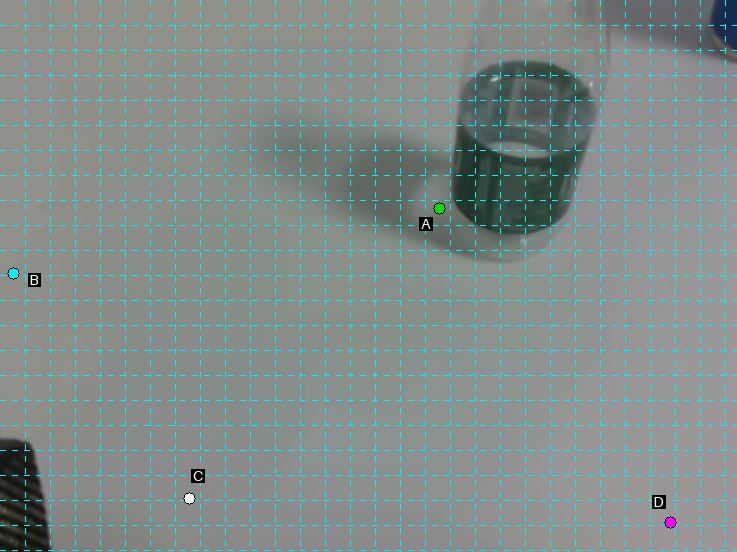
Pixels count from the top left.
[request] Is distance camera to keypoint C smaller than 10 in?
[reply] no
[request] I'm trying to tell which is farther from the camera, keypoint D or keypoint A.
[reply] keypoint A
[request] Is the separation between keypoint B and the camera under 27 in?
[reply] yes
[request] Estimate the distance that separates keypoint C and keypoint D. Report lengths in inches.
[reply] 7.4
